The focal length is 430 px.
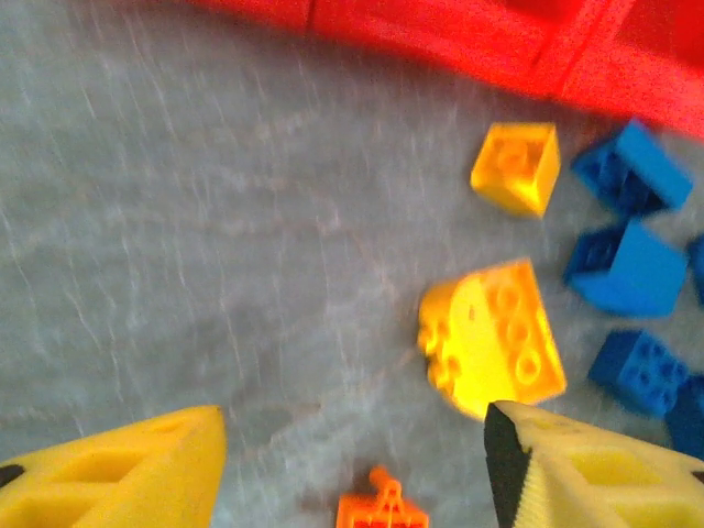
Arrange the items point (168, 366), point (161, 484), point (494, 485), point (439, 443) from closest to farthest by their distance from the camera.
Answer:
point (161, 484) → point (494, 485) → point (168, 366) → point (439, 443)

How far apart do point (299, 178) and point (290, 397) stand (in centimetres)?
9.8

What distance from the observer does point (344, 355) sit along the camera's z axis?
19.3 centimetres

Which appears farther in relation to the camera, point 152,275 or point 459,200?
point 459,200

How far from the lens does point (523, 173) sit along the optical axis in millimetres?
202

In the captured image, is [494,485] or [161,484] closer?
[161,484]

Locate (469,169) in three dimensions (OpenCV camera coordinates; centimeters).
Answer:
(6.4, -4.9, 22.4)

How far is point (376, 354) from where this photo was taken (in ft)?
0.645

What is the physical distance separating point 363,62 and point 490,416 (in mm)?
187

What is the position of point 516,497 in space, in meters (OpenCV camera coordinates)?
(0.030, 0.041, 0.076)

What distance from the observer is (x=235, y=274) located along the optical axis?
0.186 metres

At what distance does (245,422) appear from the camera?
17.8 centimetres

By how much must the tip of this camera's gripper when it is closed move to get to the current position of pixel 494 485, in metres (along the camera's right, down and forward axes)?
(0.029, 0.011, -0.005)

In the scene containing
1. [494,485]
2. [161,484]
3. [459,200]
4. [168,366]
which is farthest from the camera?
[459,200]

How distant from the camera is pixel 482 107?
232 millimetres

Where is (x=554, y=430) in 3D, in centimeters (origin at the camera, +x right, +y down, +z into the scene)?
(3.7, 2.9, 7.5)

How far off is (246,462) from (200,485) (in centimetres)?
10.2

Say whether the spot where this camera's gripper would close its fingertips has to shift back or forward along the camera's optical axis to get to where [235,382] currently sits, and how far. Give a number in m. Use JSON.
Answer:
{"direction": "forward", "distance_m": 0.086}

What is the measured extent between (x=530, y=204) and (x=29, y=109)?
225 mm

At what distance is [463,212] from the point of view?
219 millimetres

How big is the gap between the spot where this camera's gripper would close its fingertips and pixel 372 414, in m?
0.104

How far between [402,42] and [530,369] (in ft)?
0.523

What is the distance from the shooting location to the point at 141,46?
19.1cm

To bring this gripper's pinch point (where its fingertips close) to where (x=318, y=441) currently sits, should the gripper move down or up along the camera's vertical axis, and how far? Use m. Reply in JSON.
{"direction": "down", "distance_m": 0.041}

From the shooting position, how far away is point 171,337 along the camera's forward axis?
0.578ft

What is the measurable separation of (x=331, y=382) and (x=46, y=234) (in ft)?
0.428

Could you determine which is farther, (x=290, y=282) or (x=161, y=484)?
(x=290, y=282)
